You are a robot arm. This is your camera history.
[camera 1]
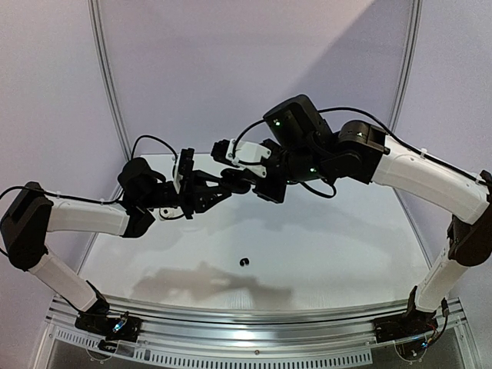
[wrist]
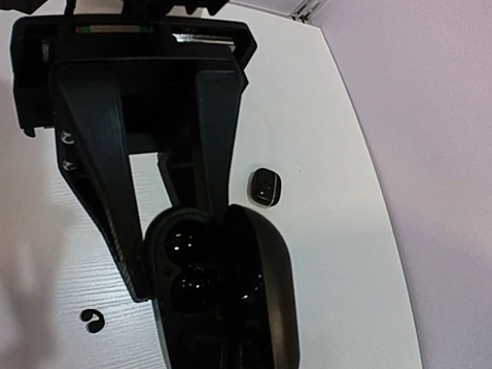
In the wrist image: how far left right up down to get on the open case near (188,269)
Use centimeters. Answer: left by 1.2 cm, up by 2.1 cm
